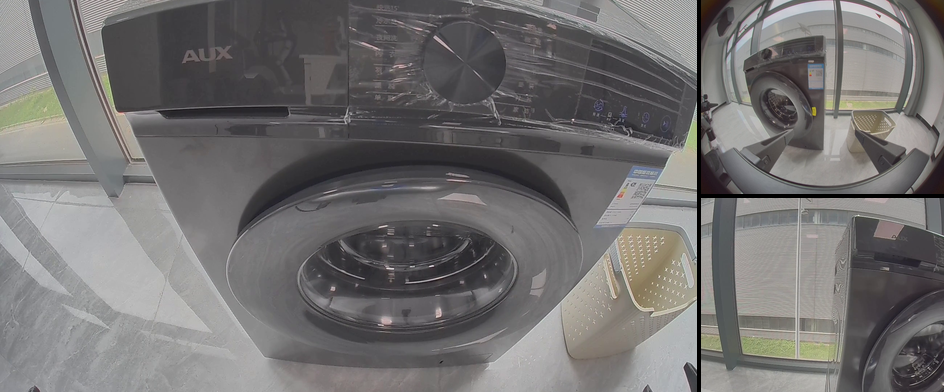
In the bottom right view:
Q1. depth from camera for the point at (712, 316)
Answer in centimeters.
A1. 100.1cm from the camera.

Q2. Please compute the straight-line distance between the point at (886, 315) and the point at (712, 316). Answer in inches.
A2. 49.4in or so.

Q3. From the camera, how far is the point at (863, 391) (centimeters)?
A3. The point at (863, 391) sits about 33.4cm away.

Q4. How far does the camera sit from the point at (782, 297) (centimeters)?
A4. Roughly 100.7cm.

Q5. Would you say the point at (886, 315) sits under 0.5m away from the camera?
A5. yes

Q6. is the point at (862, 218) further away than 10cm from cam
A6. yes

